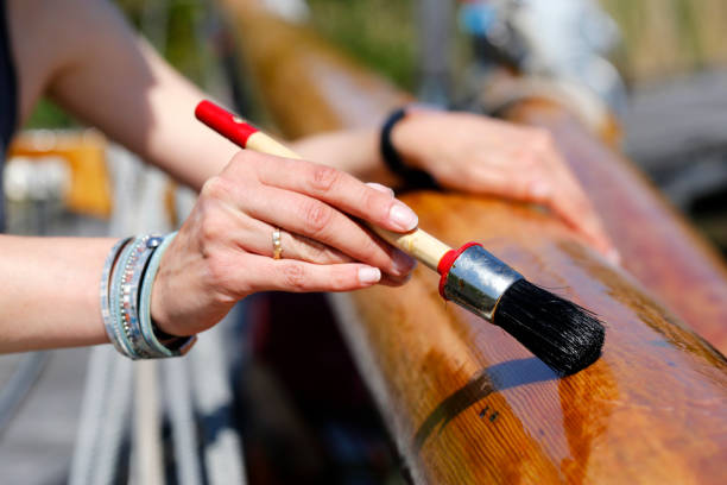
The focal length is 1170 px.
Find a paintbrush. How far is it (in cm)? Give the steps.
Location: (466, 276)
Edge pixels: (198, 105), (598, 354)
Span in the image = sqrt((598 - 198)^2 + (354 - 105)^2) = 471 px
Physical span: about 24.3 cm
Depth = focal length * physical span / span in the image = 1170 * 24.3 / 471 = 60.4 cm
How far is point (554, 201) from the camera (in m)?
0.85
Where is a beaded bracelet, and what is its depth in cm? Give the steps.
Location: (132, 296)
Edge pixels: (128, 238), (143, 358)
Span in the image = sqrt((143 - 128)^2 + (358 - 238)^2) = 121 px
Physical span: about 7.0 cm
Depth = focal length * physical span / span in the image = 1170 * 7.0 / 121 = 67.7 cm
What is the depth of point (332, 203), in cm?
61.9
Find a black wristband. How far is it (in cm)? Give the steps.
Location: (397, 158)
Edge pixels: (386, 118), (416, 187)
Span in the image = sqrt((416 - 386)^2 + (187 - 118)^2) = 75 px
Physical span: about 5.9 cm
Depth = focal length * physical span / span in the image = 1170 * 5.9 / 75 = 92.0 cm
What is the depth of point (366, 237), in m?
0.62
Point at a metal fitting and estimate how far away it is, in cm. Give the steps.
Location: (479, 281)
Edge pixels: (444, 293), (514, 270)
Span in the image = sqrt((514 - 444)^2 + (293 - 270)^2) = 74 px
Physical span: about 3.8 cm
Depth = focal length * physical span / span in the image = 1170 * 3.8 / 74 = 60.1 cm
